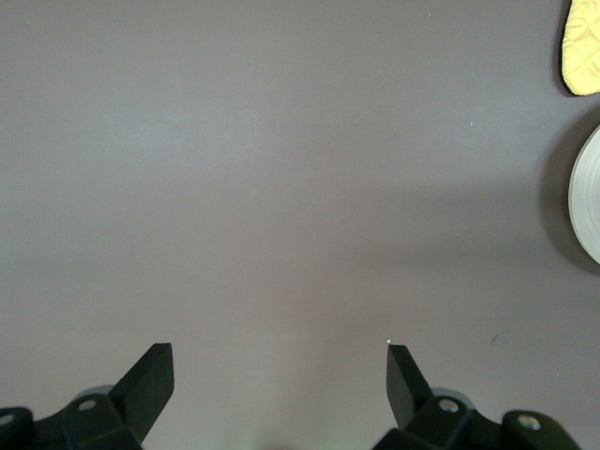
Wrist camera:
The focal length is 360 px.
<question>Estimate the camera's range to pixel (x=294, y=72). In cm, please.</question>
<answer>about 57.2 cm</answer>
<question>What is the distance between the camera and pixel (x=277, y=217)? In cm, please.</question>
<answer>about 61.5 cm</answer>
<question>What's the distance to pixel (x=316, y=37) from the camera position? In cm, please.</question>
<answer>about 56.2 cm</answer>
